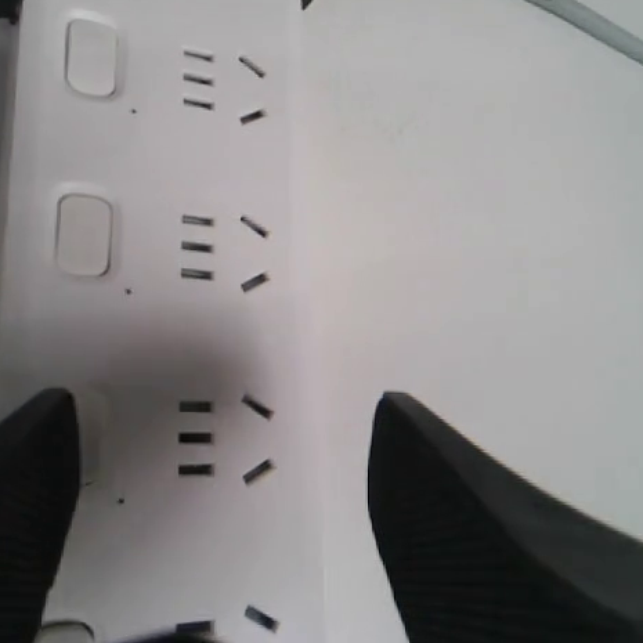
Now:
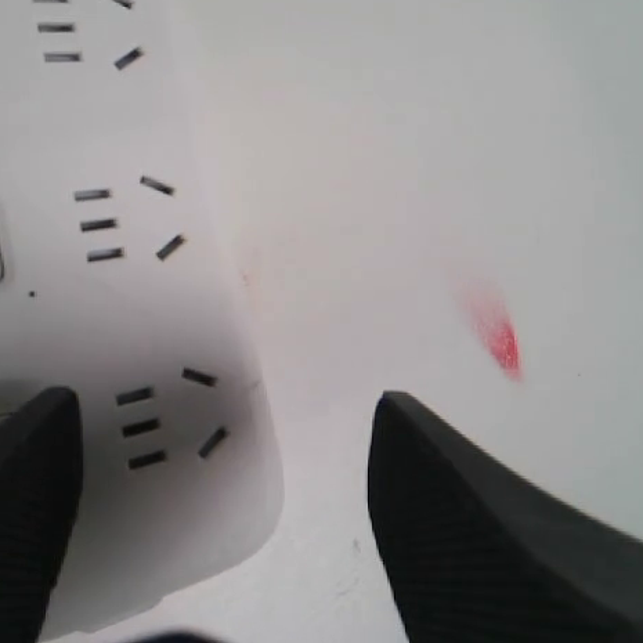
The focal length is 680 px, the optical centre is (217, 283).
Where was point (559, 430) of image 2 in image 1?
out of view
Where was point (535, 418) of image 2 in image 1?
out of view
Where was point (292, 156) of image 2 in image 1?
hidden
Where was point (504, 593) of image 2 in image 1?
on the gripper
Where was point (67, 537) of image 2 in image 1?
on the gripper
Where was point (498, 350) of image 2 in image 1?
out of view
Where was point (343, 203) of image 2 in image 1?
hidden
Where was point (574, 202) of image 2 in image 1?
out of view
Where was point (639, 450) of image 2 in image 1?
out of view
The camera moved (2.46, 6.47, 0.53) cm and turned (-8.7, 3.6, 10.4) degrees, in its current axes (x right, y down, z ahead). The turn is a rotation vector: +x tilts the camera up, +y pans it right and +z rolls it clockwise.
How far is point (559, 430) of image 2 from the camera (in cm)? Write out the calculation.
Same point in image 1: out of view, so can't triangulate
Depth by eye ≈ 21.7 cm
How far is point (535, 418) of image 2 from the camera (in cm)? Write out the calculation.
Same point in image 1: out of view, so can't triangulate
Depth by eye ≈ 21.3 cm
